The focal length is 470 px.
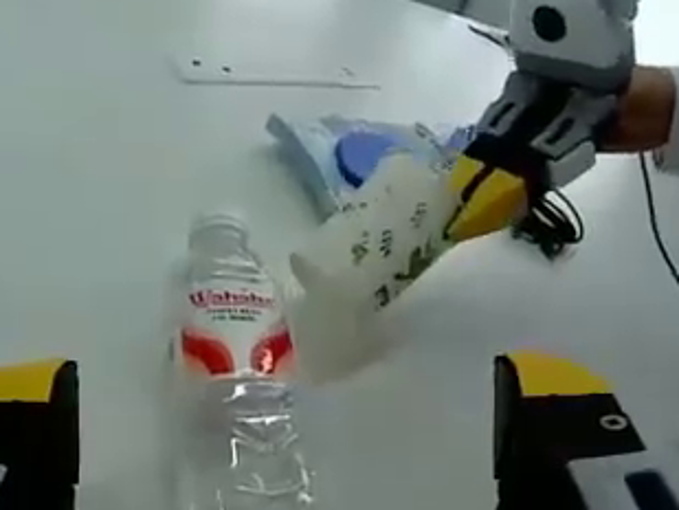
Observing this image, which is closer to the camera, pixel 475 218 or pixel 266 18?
pixel 475 218

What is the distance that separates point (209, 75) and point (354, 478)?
387 millimetres

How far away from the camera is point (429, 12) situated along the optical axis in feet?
4.34

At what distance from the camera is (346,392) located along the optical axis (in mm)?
250

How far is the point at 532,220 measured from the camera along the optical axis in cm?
46.1

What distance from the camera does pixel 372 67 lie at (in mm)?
653

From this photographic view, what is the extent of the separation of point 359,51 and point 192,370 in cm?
63.7

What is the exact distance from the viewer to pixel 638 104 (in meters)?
0.25

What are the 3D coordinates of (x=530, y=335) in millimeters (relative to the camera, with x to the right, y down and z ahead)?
(156, 71, 354)

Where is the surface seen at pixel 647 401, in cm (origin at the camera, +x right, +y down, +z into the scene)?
(29.1, 15.4, 35.5)

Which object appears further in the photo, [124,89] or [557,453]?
[124,89]

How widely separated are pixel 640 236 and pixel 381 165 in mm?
631

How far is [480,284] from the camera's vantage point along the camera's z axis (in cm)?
37.4

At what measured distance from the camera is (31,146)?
0.857 ft

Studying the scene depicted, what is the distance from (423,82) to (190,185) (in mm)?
516

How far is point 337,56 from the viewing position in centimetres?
62.7

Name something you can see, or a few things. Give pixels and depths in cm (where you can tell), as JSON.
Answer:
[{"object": "paper cup", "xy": [376, 258], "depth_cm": 22.8}, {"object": "clear water bottle", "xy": [236, 394]}]

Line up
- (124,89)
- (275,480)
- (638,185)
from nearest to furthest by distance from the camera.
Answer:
(275,480) < (124,89) < (638,185)
